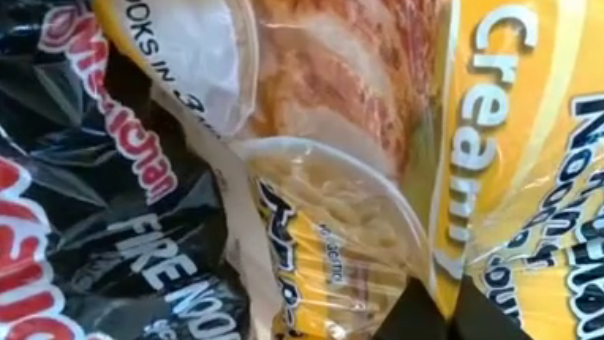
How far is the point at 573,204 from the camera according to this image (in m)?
0.096

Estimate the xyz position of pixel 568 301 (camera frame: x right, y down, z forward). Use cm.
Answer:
(6.3, 3.1, 11.1)

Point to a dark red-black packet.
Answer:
(27,241)

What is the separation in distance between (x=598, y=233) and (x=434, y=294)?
0.157 feet

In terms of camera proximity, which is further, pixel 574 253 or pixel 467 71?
pixel 574 253

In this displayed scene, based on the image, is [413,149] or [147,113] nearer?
[413,149]

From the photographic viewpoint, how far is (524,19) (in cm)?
7.4

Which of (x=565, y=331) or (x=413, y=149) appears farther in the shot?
(x=565, y=331)

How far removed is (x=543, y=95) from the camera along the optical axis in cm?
7.8

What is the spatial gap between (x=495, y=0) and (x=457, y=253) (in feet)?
0.135

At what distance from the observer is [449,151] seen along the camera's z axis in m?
0.078

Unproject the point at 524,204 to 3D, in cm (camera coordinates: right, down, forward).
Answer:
(4.1, 0.6, 8.8)

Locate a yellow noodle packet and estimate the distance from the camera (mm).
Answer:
(563, 160), 86 mm

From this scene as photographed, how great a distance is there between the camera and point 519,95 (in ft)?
0.254

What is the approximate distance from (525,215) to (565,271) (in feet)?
0.096

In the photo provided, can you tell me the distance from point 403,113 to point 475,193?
0.018 m

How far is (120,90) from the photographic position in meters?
0.109

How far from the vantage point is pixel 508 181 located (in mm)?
82

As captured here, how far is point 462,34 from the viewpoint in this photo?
0.239 feet
